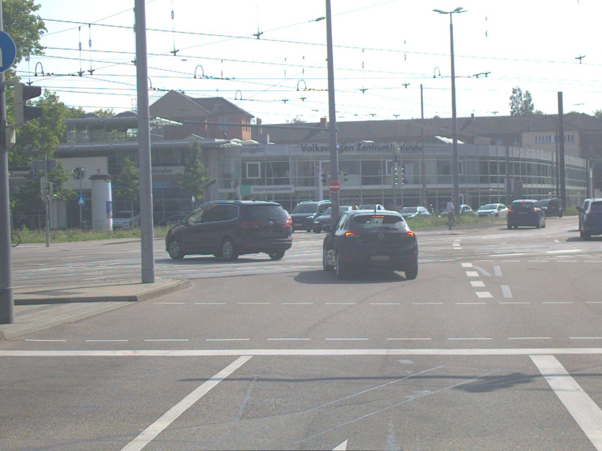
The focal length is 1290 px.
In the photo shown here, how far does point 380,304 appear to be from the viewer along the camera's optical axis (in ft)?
67.5

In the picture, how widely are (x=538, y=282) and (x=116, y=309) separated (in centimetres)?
1020

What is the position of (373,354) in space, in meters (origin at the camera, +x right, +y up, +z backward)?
(0.76, -1.34, -13.49)

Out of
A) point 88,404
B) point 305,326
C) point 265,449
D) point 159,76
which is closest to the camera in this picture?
point 265,449

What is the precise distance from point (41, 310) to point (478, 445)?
39.3 ft

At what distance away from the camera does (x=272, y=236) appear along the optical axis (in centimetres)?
3595

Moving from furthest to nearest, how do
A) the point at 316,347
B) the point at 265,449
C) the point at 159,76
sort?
the point at 159,76 > the point at 316,347 > the point at 265,449

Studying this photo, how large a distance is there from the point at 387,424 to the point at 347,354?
14.5 feet

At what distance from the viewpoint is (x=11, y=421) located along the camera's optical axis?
361 inches

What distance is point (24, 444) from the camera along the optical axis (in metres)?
8.22

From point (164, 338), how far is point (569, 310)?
6.96 meters

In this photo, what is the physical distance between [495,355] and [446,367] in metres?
1.27

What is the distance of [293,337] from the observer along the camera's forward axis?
15207 millimetres

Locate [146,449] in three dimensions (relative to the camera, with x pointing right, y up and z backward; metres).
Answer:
(-0.97, -1.40, -8.09)

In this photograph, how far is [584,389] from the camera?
35.9 feet

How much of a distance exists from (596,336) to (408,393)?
542 centimetres

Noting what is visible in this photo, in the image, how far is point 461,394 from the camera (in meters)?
10.7

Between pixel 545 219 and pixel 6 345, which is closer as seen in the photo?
pixel 6 345

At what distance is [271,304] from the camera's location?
2049 cm

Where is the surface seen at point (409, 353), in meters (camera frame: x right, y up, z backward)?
(1.13, -1.33, -13.55)

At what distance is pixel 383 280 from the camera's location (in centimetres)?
2645

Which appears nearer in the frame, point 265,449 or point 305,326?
point 265,449

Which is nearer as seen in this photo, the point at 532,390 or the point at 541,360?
the point at 532,390
